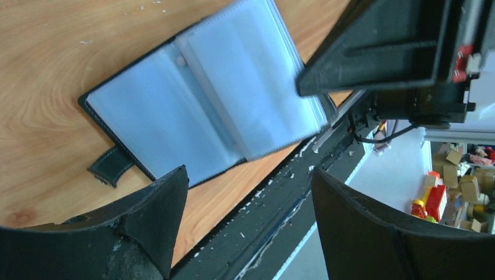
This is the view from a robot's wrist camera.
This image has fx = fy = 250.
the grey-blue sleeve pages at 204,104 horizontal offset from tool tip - left by 3.0 centimetres
